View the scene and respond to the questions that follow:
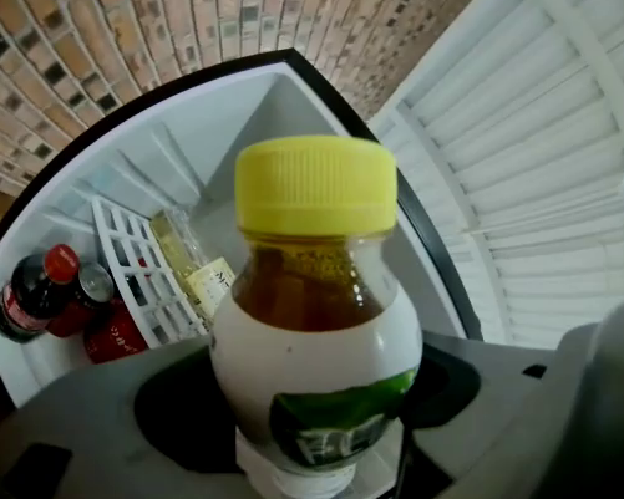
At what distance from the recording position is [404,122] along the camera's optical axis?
4.692 feet

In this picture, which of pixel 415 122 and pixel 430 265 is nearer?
pixel 430 265

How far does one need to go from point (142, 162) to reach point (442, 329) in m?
0.298

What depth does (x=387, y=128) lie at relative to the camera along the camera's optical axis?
5.845ft

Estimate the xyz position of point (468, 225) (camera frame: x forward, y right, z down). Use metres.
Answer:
(1.497, 1.505, -0.196)

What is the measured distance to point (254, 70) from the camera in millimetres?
111

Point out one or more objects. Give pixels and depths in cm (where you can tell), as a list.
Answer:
- cola bottles (36,296)
- fridge (280,110): 14.3 cm
- cap (316,184)
- pale-labelled bottle (198,279): 19.5 cm
- wire shelf (136,271)

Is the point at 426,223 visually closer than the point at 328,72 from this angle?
Yes

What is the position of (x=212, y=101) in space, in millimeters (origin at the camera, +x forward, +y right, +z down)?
(111, -79, -116)

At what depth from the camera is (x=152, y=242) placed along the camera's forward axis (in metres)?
0.181

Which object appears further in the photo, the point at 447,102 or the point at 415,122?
the point at 415,122

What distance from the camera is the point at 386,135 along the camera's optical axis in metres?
1.848

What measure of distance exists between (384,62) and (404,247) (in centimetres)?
117.7

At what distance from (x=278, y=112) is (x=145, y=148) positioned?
120 mm

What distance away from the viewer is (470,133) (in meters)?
1.137

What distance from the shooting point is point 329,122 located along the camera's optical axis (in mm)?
124

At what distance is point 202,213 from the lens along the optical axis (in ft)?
0.907

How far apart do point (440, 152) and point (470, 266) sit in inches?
53.94
